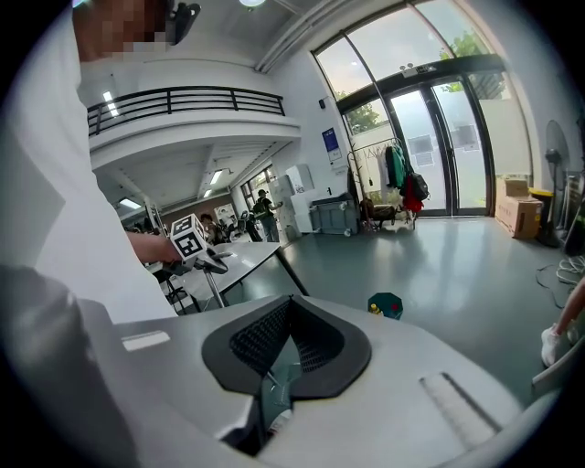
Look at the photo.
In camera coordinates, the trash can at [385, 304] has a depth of 77 cm.
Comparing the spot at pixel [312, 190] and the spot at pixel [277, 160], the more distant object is the spot at pixel [277, 160].
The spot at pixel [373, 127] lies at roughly 204 cm from the camera.
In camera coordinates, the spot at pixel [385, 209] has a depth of 222 cm.
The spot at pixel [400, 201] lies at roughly 201 cm from the camera.
